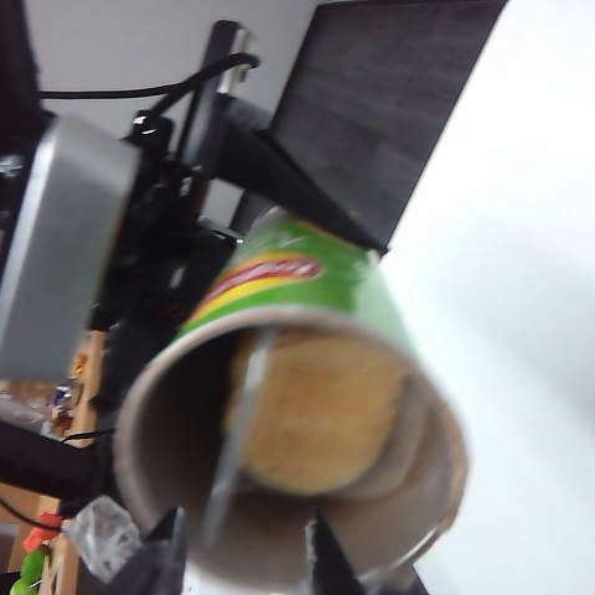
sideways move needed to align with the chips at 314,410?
Right: 0.5 in

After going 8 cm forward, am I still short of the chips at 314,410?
No

